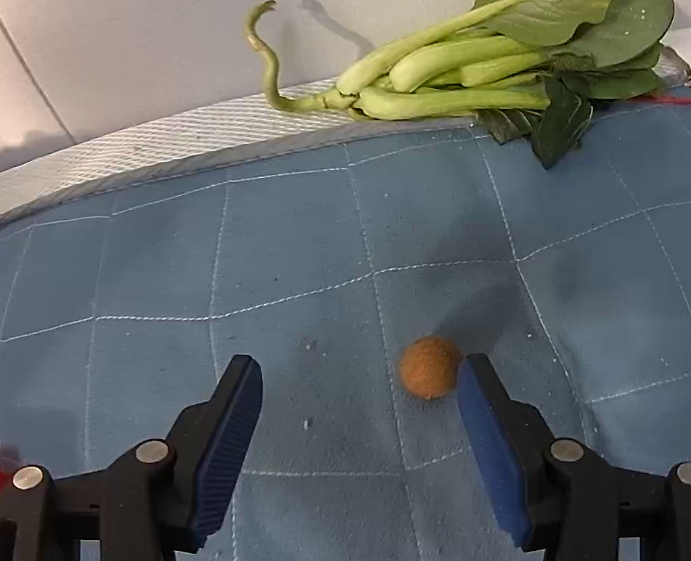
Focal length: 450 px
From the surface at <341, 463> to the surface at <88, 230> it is 18 centimeters.
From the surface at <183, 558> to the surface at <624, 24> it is 30 centimeters.
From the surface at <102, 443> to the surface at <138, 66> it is 22 centimeters.
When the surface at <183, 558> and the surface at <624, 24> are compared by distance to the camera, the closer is the surface at <183, 558>.
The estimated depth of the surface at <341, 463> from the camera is 15 centimeters.
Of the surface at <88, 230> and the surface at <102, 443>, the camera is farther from the surface at <88, 230>.
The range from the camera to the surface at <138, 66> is 23 centimeters.
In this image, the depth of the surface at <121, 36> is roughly 22 centimeters.
